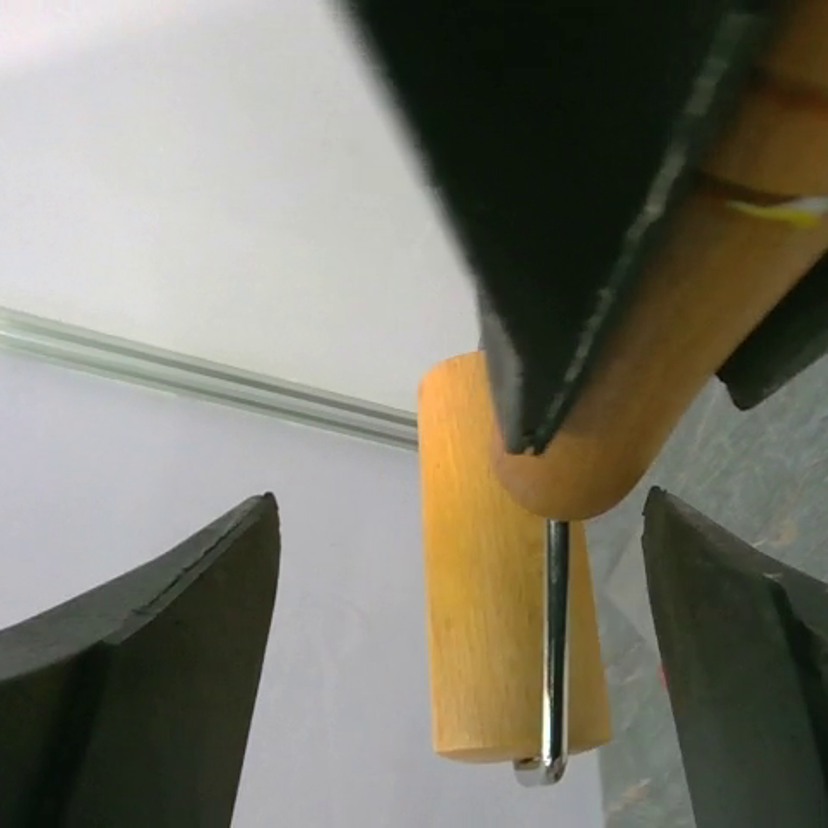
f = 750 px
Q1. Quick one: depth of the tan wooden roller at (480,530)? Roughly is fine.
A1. 6 inches.

